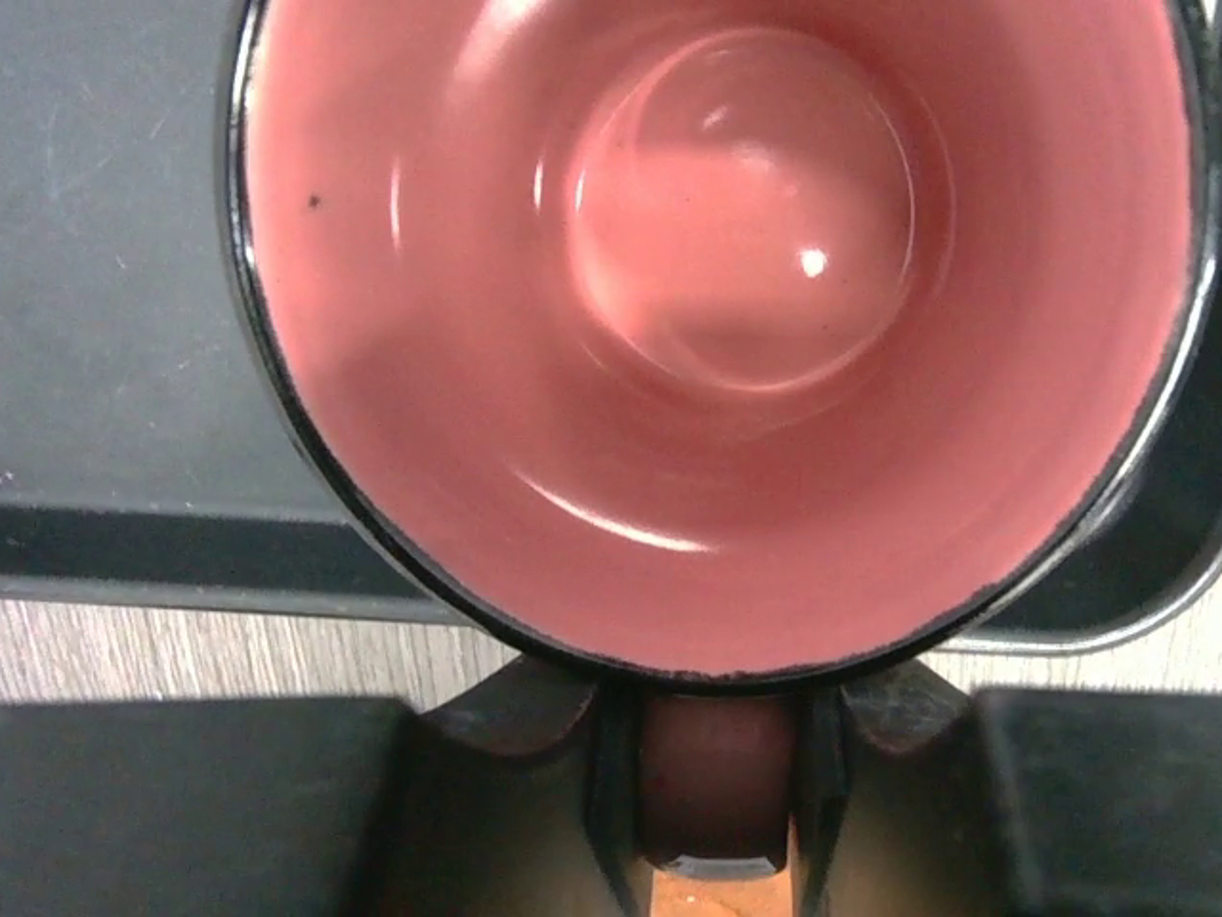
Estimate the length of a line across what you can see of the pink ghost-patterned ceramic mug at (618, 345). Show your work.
Actual span ≈ 8.5 cm
Edges: (258, 345), (1192, 345)
Span in the image = 1192 − 258 = 934 px
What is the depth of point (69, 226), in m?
0.189
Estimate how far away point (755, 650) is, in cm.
8.3
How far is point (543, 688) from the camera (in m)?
0.083
